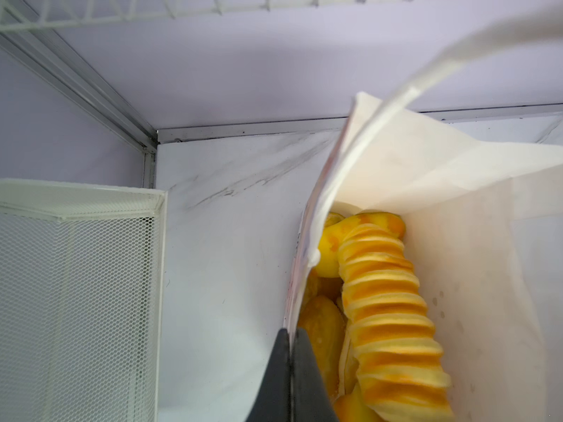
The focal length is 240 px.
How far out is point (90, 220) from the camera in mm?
247

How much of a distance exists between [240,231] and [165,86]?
217 mm

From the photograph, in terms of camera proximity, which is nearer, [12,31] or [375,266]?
[375,266]

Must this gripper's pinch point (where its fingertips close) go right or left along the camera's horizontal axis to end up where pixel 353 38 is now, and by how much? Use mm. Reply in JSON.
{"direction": "right", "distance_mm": 81}

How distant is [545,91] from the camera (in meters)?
0.36

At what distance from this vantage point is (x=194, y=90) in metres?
0.34

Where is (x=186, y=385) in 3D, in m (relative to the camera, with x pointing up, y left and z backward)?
(-0.225, 0.130, -0.338)

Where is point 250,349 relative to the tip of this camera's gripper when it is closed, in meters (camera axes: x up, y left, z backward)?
(-0.133, 0.048, -0.246)

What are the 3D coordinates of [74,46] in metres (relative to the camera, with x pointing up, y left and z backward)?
(0.173, 0.231, -0.276)

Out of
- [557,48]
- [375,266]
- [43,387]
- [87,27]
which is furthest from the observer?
[557,48]

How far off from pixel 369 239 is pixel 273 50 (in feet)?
0.81

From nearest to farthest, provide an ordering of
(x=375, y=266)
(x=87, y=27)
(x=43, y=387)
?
(x=375, y=266)
(x=43, y=387)
(x=87, y=27)

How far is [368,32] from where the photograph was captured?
0.26 m

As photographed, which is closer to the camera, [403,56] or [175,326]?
[403,56]

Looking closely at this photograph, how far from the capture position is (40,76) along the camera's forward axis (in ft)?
0.88

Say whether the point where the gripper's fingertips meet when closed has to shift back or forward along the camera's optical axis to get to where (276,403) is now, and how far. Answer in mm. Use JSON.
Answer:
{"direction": "back", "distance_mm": 33}

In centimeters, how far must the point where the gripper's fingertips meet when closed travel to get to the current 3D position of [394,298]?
7.6

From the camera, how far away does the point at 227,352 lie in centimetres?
34.2

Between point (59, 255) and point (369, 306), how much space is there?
0.943 feet

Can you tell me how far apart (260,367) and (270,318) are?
0.06 meters

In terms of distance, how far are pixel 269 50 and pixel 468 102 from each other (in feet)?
1.13

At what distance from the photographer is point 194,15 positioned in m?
0.25

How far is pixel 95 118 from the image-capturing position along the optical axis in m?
0.34

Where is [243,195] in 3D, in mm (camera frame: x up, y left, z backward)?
(23, 59, -384)

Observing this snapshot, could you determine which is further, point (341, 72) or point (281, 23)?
point (341, 72)

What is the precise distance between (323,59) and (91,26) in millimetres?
254

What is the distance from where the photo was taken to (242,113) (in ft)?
1.29
